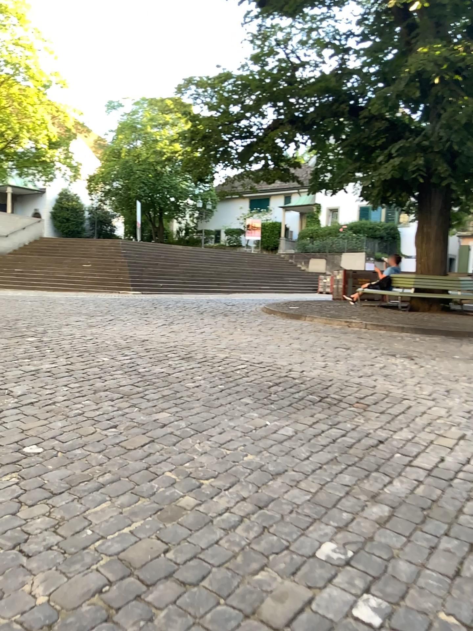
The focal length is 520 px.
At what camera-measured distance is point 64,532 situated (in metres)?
2.26

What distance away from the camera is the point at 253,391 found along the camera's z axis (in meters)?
4.48

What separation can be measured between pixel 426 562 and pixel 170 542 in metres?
1.08

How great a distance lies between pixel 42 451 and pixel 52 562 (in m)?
1.12

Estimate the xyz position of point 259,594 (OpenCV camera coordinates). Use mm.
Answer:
(86, 1062, 1940)

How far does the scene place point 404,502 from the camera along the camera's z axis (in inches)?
105

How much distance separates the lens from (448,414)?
4098 mm

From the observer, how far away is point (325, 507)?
8.46 feet

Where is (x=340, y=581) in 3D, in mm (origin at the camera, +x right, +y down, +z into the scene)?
(409, 1068, 2039)

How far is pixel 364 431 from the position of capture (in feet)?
12.0

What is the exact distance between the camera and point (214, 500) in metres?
2.60

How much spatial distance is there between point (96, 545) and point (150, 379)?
8.43 ft

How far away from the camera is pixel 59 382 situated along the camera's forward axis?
14.9ft

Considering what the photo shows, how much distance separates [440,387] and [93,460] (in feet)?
10.9

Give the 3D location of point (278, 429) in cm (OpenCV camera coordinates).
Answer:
(30, 84, 362)

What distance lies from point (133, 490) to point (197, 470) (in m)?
0.40

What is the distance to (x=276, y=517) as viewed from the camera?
8.11 feet
